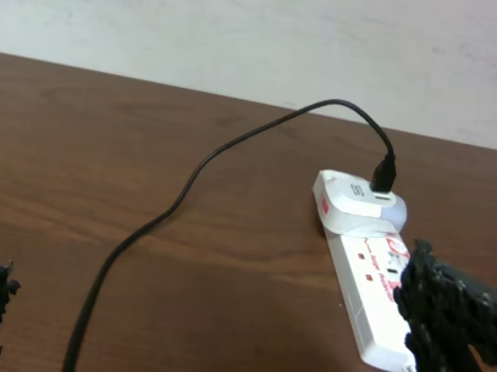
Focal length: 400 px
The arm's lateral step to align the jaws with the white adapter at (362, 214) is 13.8 centimetres to the right.
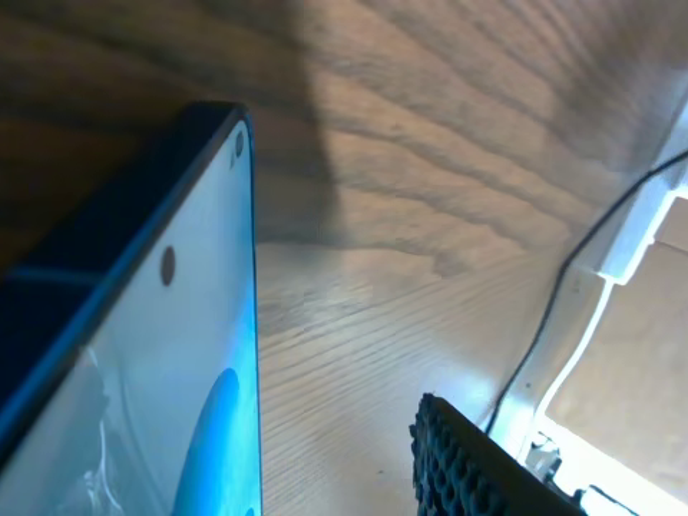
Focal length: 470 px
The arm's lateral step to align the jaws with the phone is 2.3 centimetres to the left.
